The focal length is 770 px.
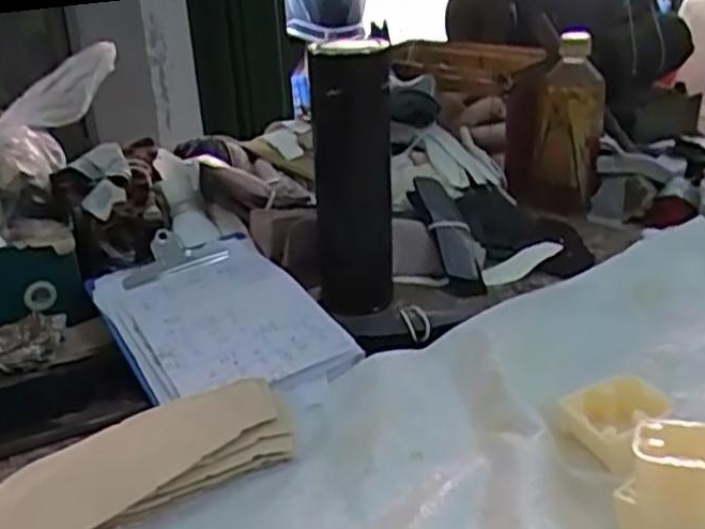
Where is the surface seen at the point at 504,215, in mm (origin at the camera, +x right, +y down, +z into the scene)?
(167, -54, 860)

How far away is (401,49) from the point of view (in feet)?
3.658

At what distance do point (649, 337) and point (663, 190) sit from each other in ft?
0.860

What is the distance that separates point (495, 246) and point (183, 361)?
1.217 ft

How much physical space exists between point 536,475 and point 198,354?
25.2 centimetres

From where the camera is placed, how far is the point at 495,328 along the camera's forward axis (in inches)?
24.31

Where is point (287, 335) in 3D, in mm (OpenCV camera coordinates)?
(-50, 54, 581)

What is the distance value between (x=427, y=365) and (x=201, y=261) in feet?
0.717

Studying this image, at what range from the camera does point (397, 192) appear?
0.858m

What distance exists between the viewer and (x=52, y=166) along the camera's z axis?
70.2 cm

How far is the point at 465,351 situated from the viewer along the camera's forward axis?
0.592 meters

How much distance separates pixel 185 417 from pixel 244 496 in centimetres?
6.1

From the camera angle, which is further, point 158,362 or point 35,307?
point 35,307

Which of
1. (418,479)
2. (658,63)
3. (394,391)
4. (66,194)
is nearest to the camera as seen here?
(418,479)

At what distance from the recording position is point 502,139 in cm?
89.0

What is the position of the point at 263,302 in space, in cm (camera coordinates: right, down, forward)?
(-7.1, 3.0, 60.7)

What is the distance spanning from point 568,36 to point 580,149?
0.401 feet

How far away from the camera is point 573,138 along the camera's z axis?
84.6 centimetres

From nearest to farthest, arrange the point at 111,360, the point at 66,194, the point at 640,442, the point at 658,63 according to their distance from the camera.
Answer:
the point at 640,442 → the point at 111,360 → the point at 66,194 → the point at 658,63

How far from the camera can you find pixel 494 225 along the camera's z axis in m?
0.826

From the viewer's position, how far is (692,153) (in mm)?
885

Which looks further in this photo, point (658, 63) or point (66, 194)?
point (658, 63)
